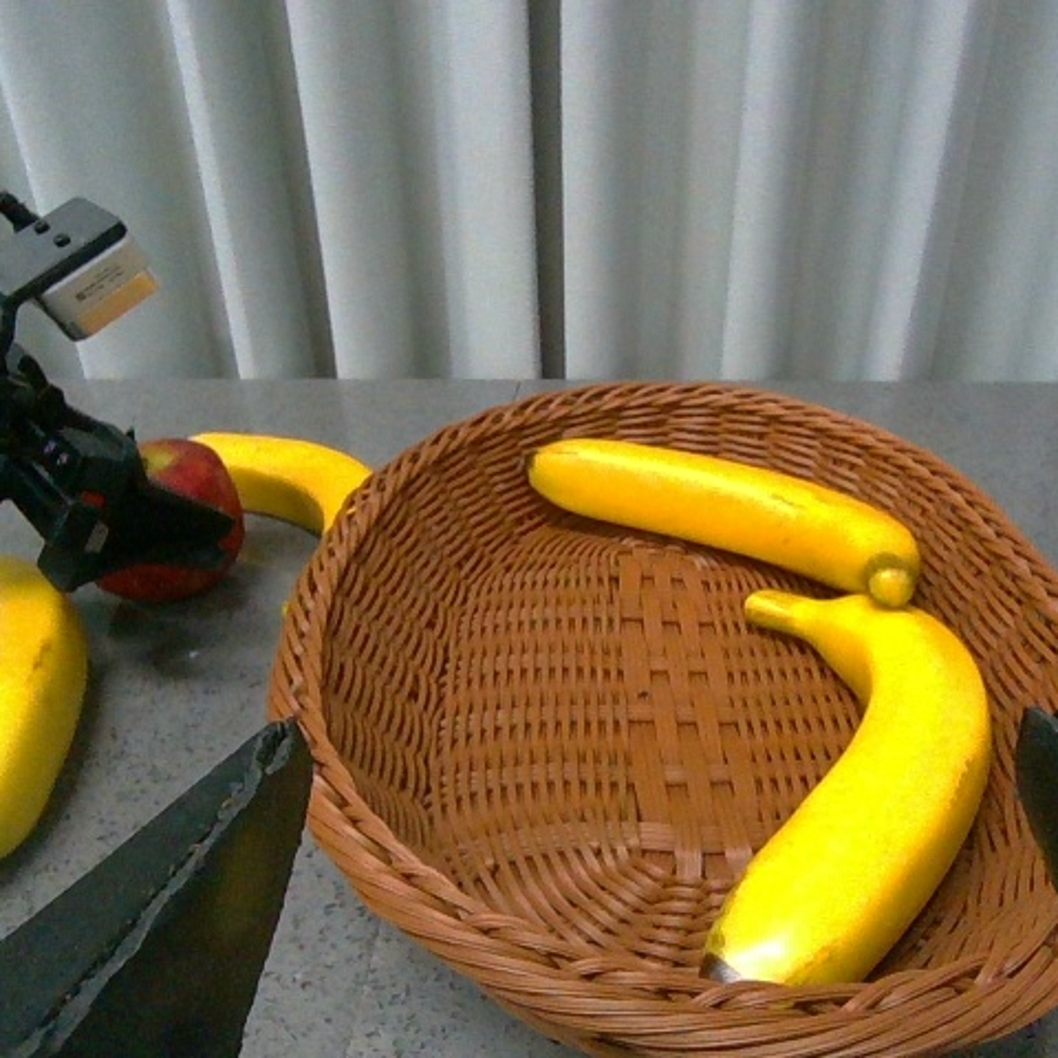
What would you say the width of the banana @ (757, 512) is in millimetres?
It's about 36 mm across.

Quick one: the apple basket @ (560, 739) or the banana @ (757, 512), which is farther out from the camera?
The banana is farther.

